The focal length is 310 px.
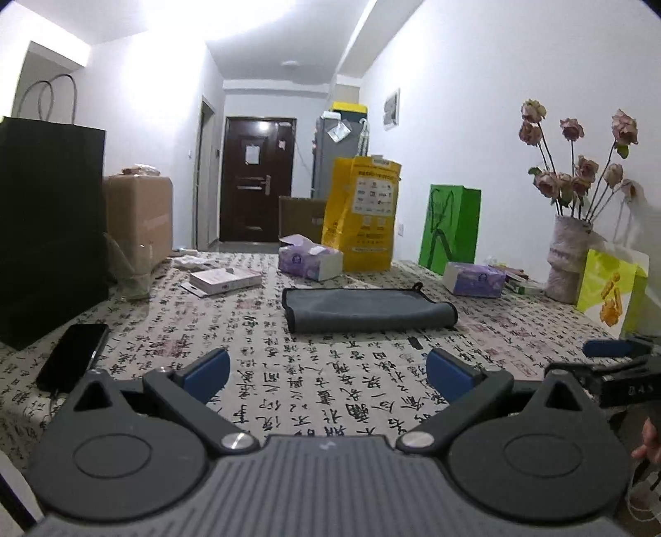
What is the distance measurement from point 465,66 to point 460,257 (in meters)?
1.19

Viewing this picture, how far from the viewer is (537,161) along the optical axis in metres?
0.89

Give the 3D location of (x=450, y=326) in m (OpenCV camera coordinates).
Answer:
(0.209, 0.087, 0.503)

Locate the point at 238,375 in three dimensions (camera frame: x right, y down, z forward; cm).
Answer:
(-10.3, 11.2, 32.8)

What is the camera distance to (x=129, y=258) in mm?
501

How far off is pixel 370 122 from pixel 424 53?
139.4 centimetres

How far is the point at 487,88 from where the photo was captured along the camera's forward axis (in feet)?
3.61

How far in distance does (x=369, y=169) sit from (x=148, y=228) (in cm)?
54.1

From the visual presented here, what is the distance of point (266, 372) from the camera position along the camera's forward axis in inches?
13.43

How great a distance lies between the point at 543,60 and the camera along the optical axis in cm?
71.8

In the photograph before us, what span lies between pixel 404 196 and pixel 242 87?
3.51m

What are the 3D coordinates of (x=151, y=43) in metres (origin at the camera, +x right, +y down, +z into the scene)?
(-1.834, -2.399, 2.089)

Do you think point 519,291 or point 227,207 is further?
point 227,207

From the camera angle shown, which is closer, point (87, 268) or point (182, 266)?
point (87, 268)

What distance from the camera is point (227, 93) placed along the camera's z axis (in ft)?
13.54

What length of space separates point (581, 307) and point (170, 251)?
1125 millimetres

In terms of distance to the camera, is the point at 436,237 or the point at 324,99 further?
the point at 324,99

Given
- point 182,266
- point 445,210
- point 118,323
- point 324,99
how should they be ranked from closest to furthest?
point 118,323, point 182,266, point 445,210, point 324,99

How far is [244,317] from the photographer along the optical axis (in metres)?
0.48

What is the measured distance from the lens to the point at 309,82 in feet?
13.40

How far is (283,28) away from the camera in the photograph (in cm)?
247.4

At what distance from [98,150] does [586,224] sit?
3.624 ft

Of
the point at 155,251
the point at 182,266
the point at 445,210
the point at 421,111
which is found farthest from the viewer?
the point at 421,111
